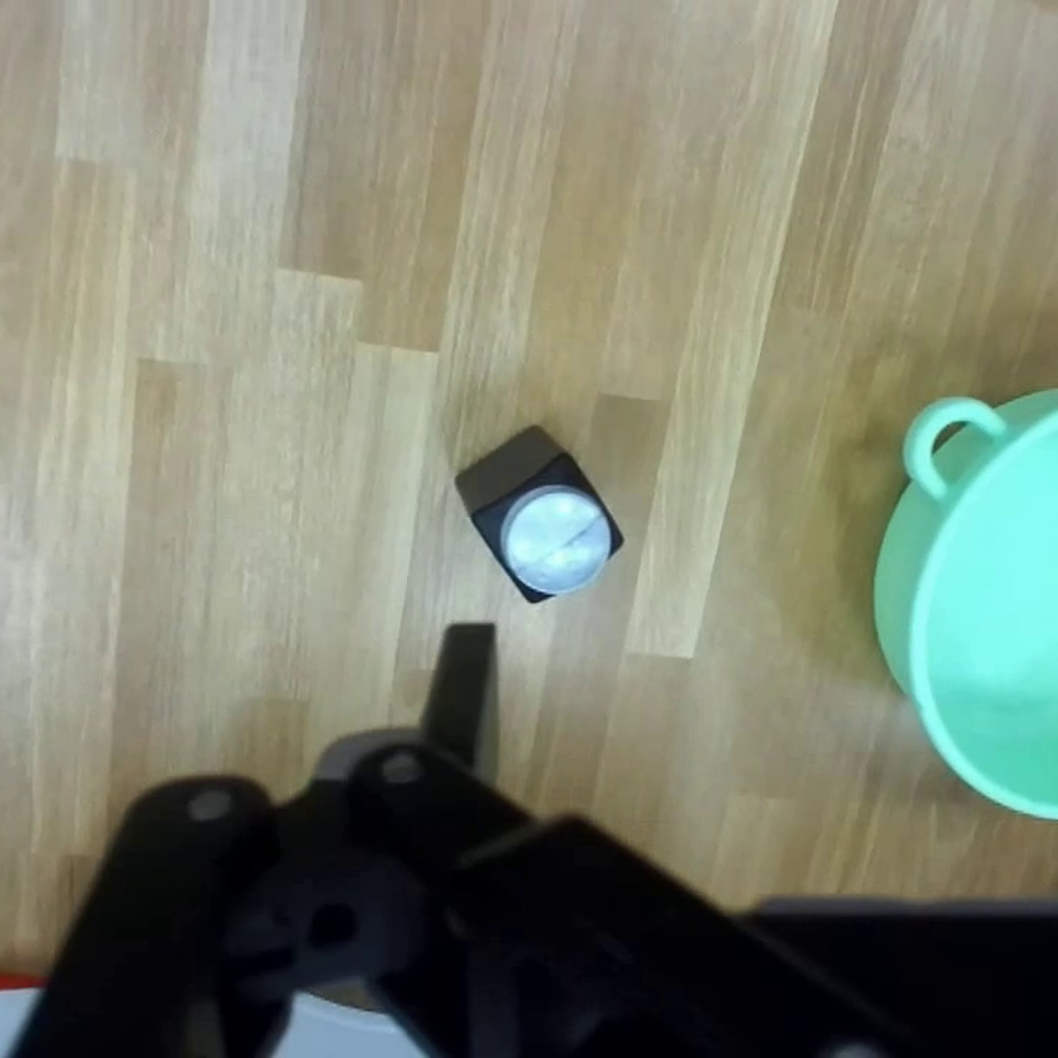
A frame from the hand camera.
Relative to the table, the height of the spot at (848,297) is 0 inches.
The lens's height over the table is 14 inches.
